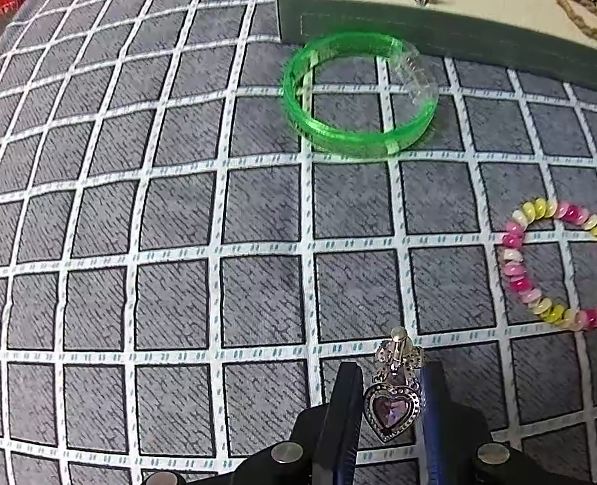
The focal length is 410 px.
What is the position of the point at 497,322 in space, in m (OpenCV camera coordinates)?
(0.081, 0.033, 0.153)

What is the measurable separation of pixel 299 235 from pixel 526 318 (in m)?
0.103

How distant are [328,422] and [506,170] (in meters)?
0.150

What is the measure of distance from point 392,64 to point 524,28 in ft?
0.246

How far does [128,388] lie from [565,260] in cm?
20.1

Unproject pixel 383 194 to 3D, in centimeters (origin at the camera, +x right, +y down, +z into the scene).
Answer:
(3.7, -2.1, 17.6)

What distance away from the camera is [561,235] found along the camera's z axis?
164 millimetres

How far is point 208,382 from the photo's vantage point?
15.3 centimetres

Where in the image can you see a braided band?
[585,14]

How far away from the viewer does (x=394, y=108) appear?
0.195 metres

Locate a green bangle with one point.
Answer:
(358, 96)

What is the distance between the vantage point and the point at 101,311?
6.54 inches

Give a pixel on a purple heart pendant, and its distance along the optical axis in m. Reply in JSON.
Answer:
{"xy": [392, 408], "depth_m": 0.119}

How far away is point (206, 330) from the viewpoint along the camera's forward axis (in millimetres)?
161

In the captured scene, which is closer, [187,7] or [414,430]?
[414,430]

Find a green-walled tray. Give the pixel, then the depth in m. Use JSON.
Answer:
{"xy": [455, 29], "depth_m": 0.186}

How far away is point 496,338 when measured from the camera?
151 millimetres

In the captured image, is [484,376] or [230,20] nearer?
[484,376]

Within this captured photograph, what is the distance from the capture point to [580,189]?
0.173 meters

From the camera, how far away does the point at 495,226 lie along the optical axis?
16.9 centimetres

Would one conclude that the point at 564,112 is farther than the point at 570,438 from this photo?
Yes
